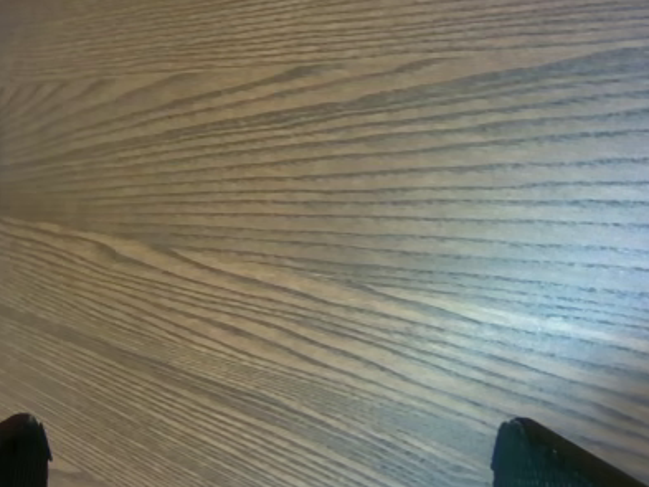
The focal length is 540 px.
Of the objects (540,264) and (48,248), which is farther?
(48,248)

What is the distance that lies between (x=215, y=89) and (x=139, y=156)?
75mm

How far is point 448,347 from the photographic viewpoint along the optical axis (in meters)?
0.26

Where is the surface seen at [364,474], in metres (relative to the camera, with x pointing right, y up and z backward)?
(0.019, -0.114, -0.265)

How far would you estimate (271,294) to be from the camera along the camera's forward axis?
304 millimetres

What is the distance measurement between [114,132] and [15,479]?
346 mm

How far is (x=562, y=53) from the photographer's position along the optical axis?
25.3cm

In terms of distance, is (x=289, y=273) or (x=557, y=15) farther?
(x=289, y=273)

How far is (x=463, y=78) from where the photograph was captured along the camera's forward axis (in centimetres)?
27.2

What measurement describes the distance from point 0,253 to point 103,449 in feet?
0.66

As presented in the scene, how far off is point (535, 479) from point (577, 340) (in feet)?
0.55

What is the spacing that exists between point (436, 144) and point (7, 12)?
0.45 m

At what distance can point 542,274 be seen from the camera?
244 mm

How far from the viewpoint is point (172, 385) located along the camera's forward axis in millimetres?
327

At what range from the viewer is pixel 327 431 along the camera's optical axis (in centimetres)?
27.7

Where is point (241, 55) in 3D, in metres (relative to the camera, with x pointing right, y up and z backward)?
(-0.053, 0.121, -0.340)

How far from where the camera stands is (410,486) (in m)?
0.26

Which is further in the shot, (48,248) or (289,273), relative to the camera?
(48,248)

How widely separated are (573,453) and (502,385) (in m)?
0.17

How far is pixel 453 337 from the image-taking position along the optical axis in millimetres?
256

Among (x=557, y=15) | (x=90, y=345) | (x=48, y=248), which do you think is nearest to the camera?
(x=557, y=15)

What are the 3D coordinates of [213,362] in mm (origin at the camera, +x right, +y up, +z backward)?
(-66, -71, -315)

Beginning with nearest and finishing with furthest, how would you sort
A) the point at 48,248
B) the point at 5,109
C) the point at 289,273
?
the point at 289,273 → the point at 48,248 → the point at 5,109
